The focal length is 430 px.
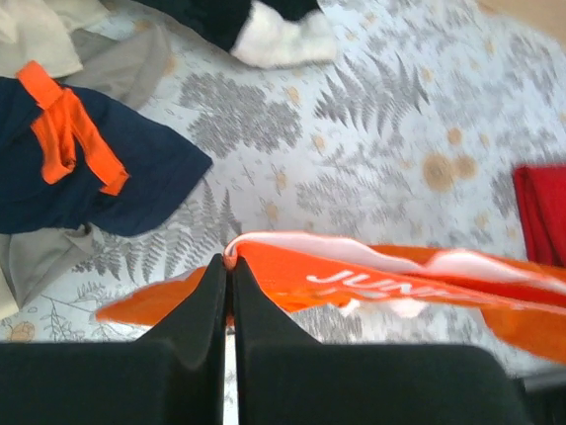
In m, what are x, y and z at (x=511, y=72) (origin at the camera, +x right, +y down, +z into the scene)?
(0.297, -0.184, 0.586)

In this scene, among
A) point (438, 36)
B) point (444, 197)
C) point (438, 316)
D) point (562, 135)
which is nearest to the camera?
point (438, 316)

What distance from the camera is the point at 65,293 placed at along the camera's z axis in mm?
342

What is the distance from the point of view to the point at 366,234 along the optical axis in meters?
0.463

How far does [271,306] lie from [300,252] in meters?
0.060

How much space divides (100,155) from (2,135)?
69 millimetres

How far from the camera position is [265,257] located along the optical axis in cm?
15.5

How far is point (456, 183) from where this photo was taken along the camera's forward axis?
20.48 inches

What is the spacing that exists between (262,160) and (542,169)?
350 millimetres

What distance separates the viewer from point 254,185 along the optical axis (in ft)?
1.390

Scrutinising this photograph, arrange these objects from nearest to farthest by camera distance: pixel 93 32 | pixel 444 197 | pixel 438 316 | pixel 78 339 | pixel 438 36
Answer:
pixel 78 339 → pixel 93 32 → pixel 438 316 → pixel 444 197 → pixel 438 36

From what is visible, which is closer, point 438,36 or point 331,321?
point 331,321

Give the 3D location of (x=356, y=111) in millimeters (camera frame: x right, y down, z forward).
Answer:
(80, -113, 484)

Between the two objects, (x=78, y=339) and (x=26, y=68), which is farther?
(x=78, y=339)

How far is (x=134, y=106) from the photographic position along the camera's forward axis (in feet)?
1.209

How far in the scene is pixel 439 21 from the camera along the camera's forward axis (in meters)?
0.555

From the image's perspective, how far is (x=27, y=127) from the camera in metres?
0.292

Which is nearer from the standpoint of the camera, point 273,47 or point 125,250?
point 125,250

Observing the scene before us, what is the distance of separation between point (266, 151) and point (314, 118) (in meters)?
0.070

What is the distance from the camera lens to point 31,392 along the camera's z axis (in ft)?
0.099

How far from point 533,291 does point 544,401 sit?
1.237 ft

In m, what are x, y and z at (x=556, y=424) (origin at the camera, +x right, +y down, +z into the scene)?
(0.300, 0.234, 0.500)

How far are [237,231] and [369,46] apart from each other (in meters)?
0.275
